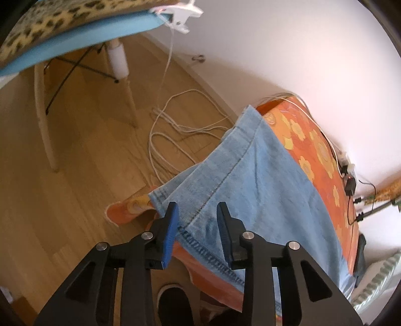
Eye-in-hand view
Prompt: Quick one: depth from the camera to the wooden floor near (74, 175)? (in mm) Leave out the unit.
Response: 397

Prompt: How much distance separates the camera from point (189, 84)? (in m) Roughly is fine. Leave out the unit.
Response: 0.76

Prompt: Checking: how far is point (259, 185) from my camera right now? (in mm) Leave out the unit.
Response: 176

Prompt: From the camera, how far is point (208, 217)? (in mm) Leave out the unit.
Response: 132

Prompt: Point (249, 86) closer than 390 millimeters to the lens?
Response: no

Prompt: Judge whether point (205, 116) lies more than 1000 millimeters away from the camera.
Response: no

